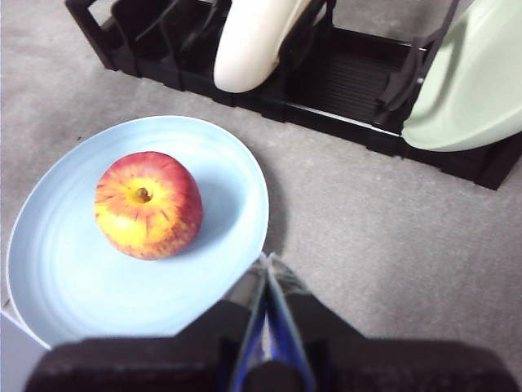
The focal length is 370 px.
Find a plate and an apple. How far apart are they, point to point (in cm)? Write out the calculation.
Plate: pixel (77, 289), depth ≈ 27.8 cm
Apple: pixel (148, 200), depth ≈ 24.5 cm
Difference across the image ≈ 9.3 cm
Depth difference = 27.8 − 24.5 = 3.3 cm
Distance = √(difference across the image² + depth difference²) = √(9.3² + 3.3²) = 9.9 cm
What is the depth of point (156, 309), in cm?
26.4
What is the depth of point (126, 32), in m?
0.36
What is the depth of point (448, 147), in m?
0.22
